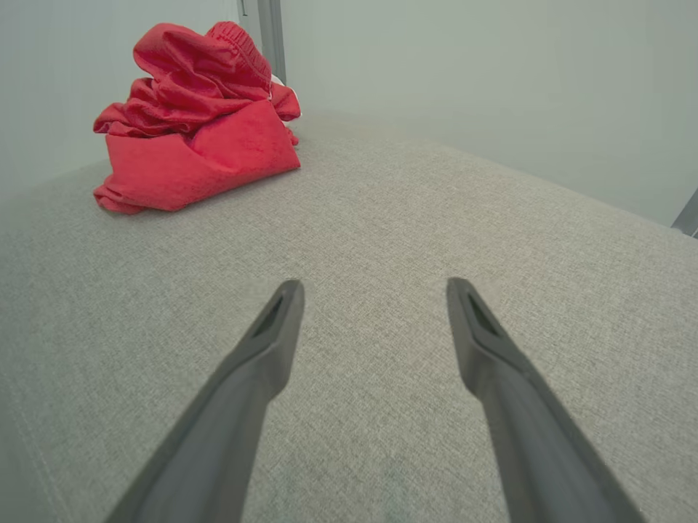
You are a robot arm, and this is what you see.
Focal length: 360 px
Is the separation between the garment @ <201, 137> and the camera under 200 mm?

No.

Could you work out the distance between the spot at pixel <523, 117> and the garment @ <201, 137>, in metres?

About 0.578 m.

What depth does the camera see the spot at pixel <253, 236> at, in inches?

About 11.4 in.

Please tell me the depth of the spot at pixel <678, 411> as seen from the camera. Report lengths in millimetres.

About 179 mm.

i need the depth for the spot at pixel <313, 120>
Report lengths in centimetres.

About 50.1 cm.

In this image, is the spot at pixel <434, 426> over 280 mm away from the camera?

No.

